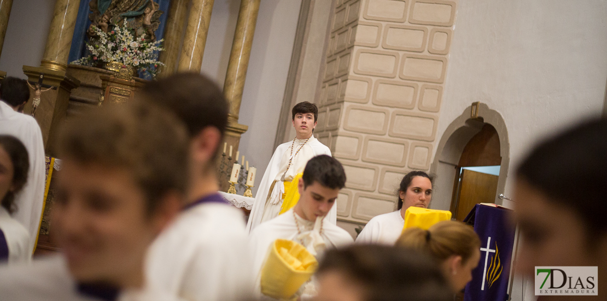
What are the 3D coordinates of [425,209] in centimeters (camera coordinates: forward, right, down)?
(323, 81, 39)

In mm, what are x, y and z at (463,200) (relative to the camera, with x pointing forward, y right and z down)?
(7184, 2359, 738)

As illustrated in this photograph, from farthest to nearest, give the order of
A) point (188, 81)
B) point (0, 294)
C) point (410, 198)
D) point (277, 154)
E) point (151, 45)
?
point (151, 45) > point (277, 154) > point (410, 198) > point (188, 81) > point (0, 294)

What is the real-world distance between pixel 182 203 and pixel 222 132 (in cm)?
49

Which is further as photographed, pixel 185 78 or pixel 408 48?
pixel 408 48

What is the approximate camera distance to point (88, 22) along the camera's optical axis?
830 cm

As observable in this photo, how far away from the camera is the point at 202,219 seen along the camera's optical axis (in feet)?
3.89

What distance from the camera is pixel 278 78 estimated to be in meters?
9.21

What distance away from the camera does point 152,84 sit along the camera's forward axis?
1.27 meters

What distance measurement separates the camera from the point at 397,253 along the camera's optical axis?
2.76ft

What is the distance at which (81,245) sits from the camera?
726 mm

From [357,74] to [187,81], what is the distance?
6.53 metres

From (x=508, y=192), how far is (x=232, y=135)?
4.32 m

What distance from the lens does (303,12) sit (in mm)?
9203

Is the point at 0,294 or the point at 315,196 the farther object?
the point at 315,196

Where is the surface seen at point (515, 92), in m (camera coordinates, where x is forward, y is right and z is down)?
(6.02, 2.62, -0.71)

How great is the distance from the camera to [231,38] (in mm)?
9141

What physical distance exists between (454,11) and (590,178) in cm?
727

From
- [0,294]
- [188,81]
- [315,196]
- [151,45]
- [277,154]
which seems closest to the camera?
[0,294]

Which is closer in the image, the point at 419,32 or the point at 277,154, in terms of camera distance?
the point at 277,154

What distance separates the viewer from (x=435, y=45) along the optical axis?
24.6 feet

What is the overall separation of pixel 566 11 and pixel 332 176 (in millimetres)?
4411

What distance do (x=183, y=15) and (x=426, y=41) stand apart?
14.2 feet
